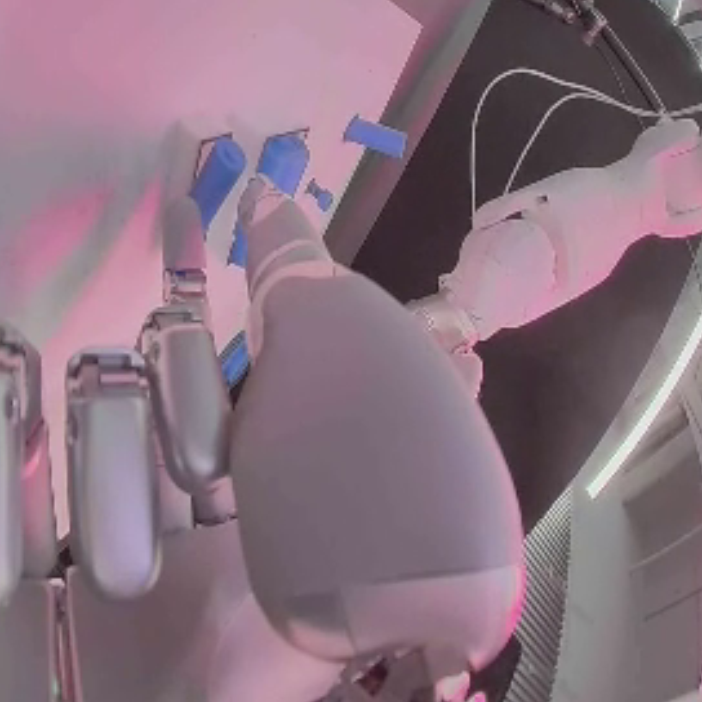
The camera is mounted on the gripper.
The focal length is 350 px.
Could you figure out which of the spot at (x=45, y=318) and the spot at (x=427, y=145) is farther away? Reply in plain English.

Measured from the camera, the farther of the spot at (x=45, y=318) and the spot at (x=427, y=145) is the spot at (x=427, y=145).

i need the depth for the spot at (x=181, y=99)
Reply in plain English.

In this image, the depth of the spot at (x=181, y=99) is roughly 0.101 m.

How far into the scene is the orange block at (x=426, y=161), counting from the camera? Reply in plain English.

I'd need a view that shows the orange block, and this one doesn't.

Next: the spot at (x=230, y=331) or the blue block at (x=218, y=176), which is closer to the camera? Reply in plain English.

In the depth comparison of the spot at (x=230, y=331) and the blue block at (x=218, y=176), the closer one is the blue block at (x=218, y=176).

